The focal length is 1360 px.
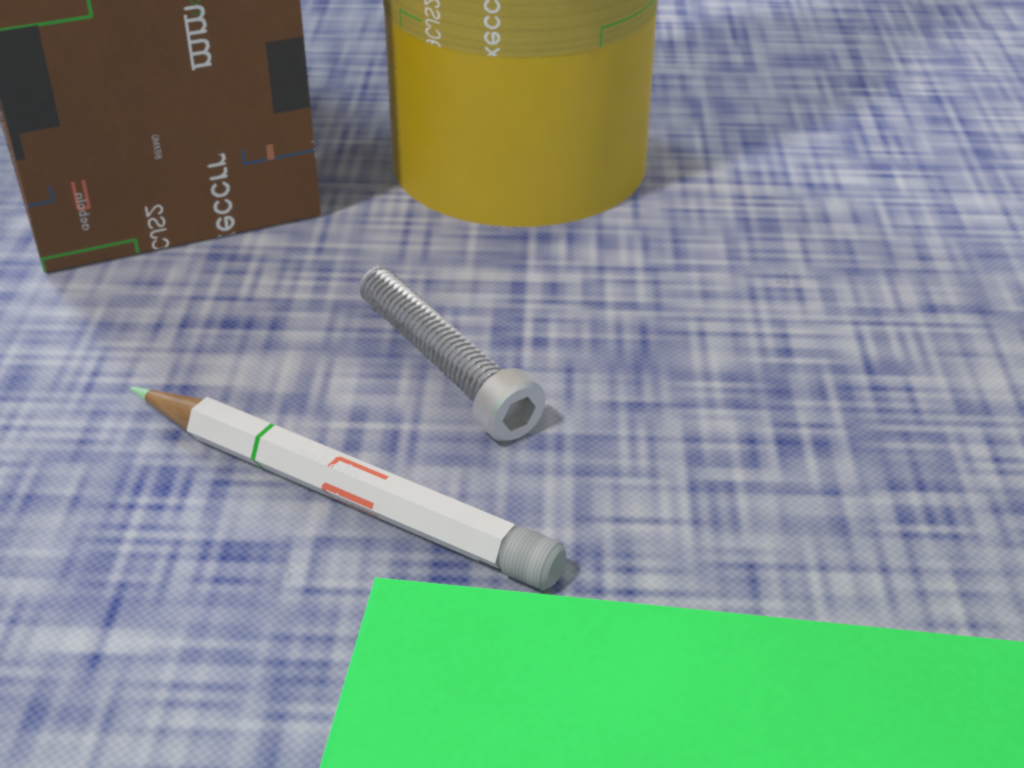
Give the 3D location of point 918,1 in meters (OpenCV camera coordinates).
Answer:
(0.120, -0.113, 0.400)

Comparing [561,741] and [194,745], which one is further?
[194,745]

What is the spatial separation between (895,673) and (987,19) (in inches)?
12.34

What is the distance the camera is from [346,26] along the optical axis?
384 millimetres

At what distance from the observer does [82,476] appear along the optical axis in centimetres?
23.4

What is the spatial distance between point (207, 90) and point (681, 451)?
121mm

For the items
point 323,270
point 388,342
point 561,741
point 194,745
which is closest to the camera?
point 561,741

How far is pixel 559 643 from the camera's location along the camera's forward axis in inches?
4.97

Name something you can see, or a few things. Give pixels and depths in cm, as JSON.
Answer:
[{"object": "bolt", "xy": [457, 359], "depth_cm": 24.6}]

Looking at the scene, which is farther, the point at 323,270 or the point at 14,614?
the point at 323,270

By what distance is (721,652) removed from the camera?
12.5cm

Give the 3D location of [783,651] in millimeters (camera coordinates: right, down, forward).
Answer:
(25, 25, 125)

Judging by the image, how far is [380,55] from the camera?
1.211 ft

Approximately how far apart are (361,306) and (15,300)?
0.071 metres

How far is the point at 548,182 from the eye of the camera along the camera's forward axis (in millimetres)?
293

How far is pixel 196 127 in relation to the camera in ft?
0.910

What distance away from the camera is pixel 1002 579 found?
0.215 m

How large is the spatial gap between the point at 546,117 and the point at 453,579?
0.366ft
